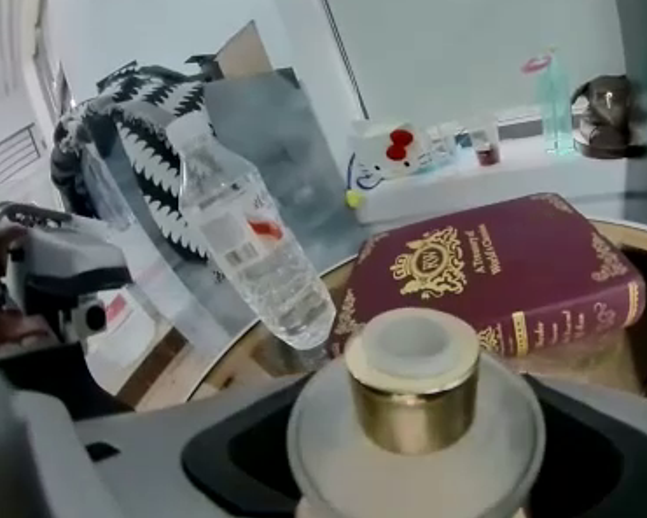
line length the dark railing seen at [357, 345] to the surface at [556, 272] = no dark railing in view
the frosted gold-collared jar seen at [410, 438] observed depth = 6.5 centimeters
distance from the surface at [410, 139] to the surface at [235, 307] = 59.8 centimeters
